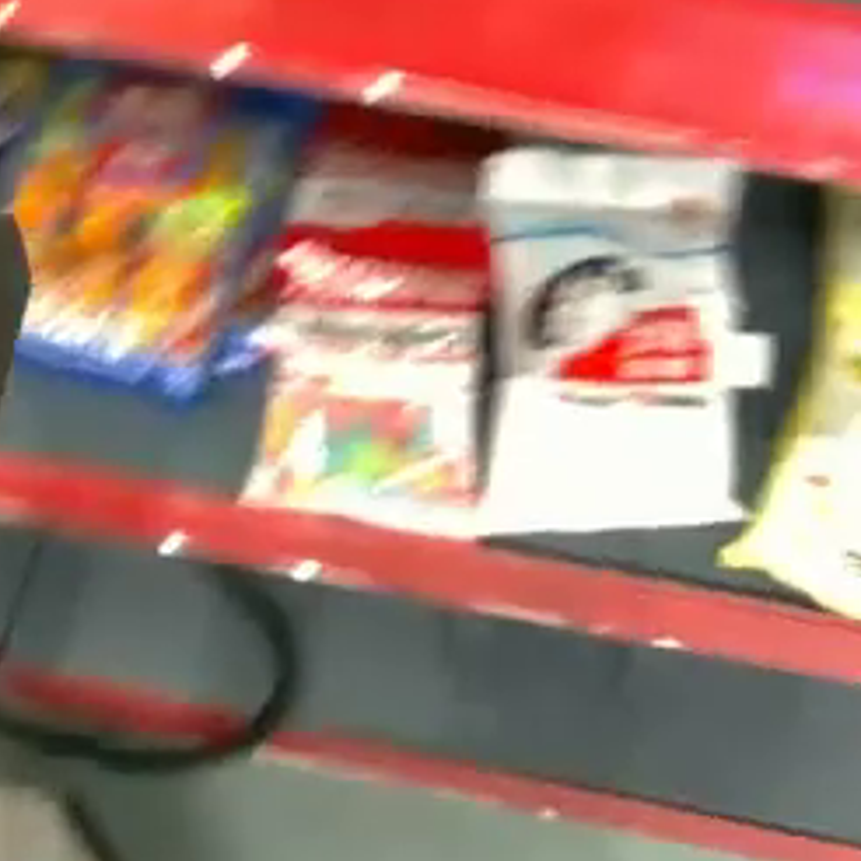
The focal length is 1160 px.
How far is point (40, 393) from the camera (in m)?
0.64
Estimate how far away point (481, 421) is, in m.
0.64
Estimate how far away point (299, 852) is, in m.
1.01
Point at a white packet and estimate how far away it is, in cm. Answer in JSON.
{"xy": [624, 351], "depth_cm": 63.0}
